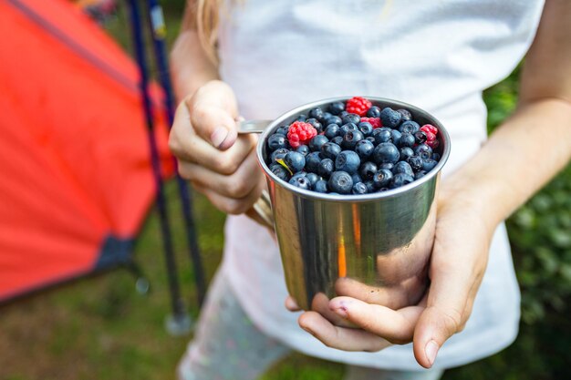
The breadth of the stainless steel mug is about 97 millimeters.
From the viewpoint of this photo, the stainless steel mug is 385 millimeters away.
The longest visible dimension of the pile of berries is 83 millimeters.
